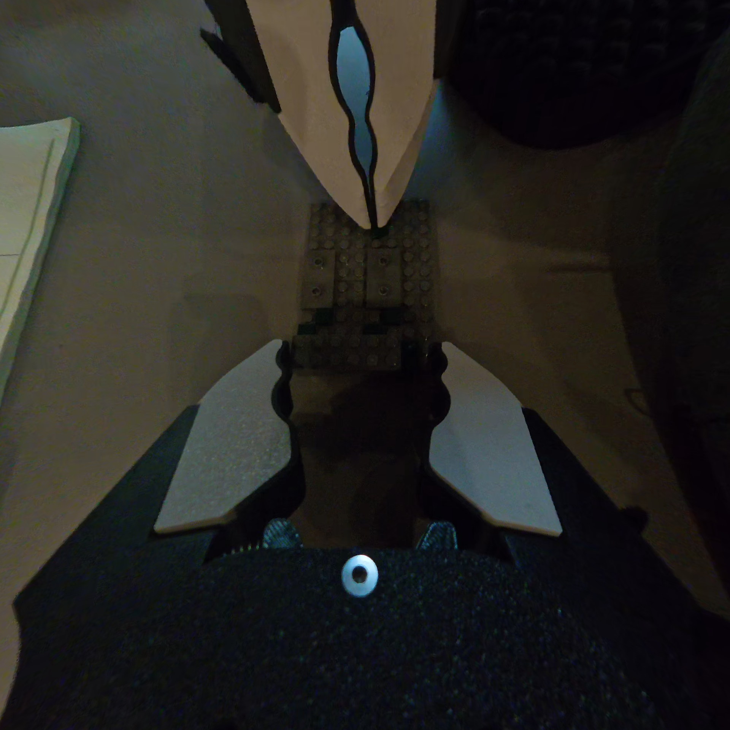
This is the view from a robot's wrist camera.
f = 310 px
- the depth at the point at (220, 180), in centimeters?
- roughly 18.4 cm
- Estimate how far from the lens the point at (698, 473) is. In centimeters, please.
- roughly 12.4 cm
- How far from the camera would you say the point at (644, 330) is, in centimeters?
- roughly 13.9 cm
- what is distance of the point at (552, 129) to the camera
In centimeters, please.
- roughly 15.9 cm
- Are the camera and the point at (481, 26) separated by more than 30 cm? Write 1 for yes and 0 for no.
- 0
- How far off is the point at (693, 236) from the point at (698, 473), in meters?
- roughly 0.093 m
